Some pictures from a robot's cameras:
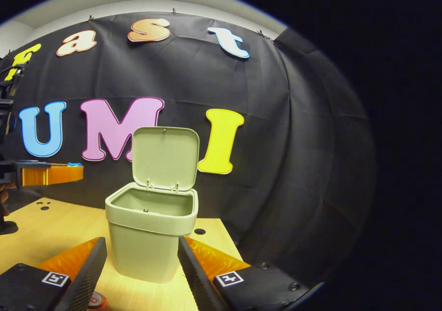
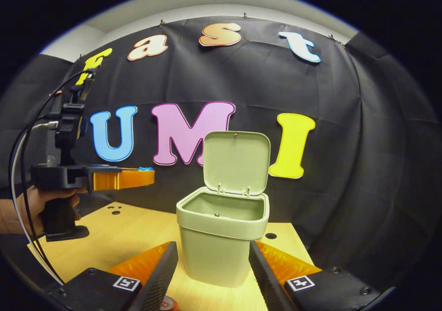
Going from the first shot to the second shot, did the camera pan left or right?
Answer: left
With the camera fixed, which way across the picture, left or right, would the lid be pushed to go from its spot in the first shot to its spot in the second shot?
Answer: right
